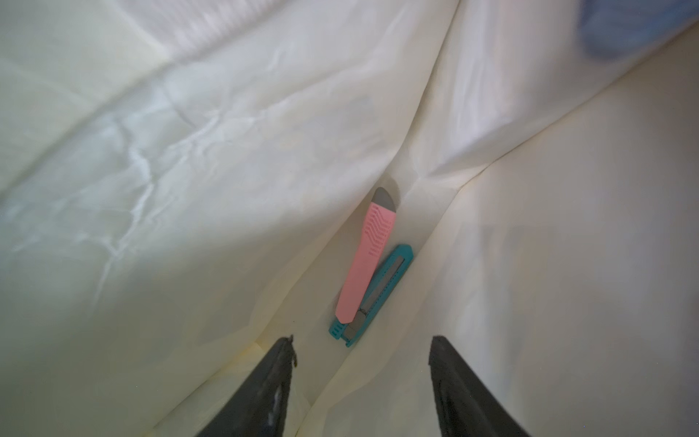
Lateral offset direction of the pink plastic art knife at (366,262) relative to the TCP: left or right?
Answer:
Right
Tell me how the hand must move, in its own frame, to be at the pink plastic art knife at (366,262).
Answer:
Right by 15 mm, then down by 103 mm, then forward by 196 mm
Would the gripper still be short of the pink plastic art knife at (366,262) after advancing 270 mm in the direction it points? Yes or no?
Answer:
No
